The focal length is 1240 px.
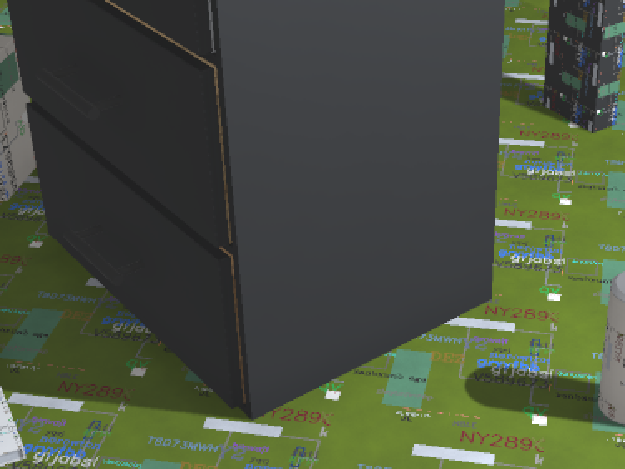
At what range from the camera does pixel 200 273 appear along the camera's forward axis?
3.434 ft

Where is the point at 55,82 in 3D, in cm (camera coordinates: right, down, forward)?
(-22.3, -13.2, 107.9)

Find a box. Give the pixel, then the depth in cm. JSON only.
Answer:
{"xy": [584, 47], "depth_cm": 147.2}

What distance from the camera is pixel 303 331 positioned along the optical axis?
1086 mm

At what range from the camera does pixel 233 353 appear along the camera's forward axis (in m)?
1.064

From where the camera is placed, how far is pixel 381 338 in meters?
1.154

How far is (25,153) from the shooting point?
57.51 inches

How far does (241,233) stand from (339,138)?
11.2cm

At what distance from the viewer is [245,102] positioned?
0.937m

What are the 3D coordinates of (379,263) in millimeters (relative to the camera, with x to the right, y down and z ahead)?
(60, 26, 1108)

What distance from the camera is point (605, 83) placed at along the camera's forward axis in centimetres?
148.2

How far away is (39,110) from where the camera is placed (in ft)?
4.092
